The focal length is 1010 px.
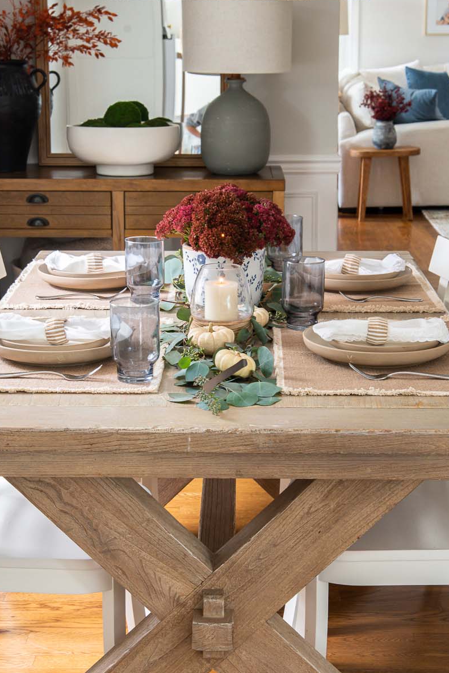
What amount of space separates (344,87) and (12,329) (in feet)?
21.8

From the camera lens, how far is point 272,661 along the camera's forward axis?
1.71 meters

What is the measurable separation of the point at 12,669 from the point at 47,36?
8.90ft

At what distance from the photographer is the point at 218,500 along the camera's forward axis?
236 centimetres

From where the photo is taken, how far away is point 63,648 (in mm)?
2258

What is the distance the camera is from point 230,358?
5.80 feet

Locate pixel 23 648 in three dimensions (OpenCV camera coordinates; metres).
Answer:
(-0.45, 0.70, 2.26)

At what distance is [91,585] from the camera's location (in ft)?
5.80

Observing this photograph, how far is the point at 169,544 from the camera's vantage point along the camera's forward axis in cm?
166

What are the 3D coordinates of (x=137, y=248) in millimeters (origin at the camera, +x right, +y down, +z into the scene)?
(-199, -201, 2322)

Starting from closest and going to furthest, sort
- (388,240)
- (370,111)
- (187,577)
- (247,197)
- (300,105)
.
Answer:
(187,577) → (247,197) → (300,105) → (388,240) → (370,111)

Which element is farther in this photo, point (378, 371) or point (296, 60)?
point (296, 60)

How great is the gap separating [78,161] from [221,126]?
0.71 metres

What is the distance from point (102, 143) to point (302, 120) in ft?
3.10

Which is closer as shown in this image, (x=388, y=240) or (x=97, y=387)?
(x=97, y=387)

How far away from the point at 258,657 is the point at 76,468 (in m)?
0.47

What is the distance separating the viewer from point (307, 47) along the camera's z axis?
14.2ft

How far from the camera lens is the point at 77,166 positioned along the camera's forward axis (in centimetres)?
434

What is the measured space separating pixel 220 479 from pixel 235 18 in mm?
1963

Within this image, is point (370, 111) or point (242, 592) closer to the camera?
point (242, 592)

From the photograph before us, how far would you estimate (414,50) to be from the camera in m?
9.11

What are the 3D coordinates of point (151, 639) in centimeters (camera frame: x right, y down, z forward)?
(-12, 52, 171)

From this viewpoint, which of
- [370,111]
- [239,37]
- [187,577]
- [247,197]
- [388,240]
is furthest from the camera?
[370,111]
